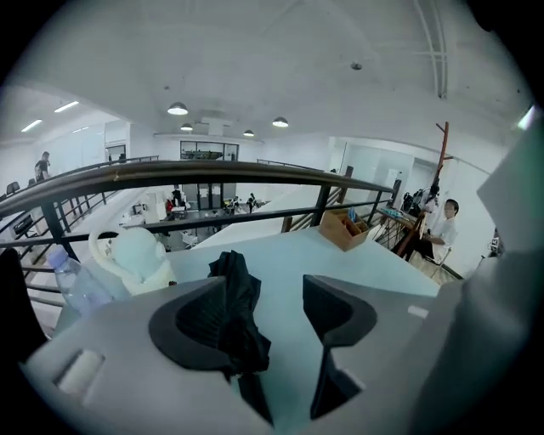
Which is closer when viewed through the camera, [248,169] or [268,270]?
[268,270]

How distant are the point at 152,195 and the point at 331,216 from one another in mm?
8244

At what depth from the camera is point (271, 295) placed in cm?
28.8

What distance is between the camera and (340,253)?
1.505 feet

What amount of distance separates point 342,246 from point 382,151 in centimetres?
606.7

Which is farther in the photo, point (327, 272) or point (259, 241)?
point (259, 241)

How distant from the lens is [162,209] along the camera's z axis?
6.350 meters

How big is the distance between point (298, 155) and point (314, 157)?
79.6cm

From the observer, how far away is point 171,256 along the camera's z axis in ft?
1.084

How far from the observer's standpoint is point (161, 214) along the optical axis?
6.339 m

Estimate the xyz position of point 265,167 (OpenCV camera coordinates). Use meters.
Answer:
(-0.019, -0.186, 0.486)

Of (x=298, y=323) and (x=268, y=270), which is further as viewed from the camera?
(x=268, y=270)

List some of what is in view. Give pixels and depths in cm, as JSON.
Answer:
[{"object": "umbrella", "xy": [235, 293], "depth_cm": 23.1}]

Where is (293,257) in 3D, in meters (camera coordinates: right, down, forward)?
(0.079, 0.143, 0.422)

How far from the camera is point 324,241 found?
0.522 m

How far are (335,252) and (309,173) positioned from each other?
394 mm

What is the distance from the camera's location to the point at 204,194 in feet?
25.406

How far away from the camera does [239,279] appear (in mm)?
254
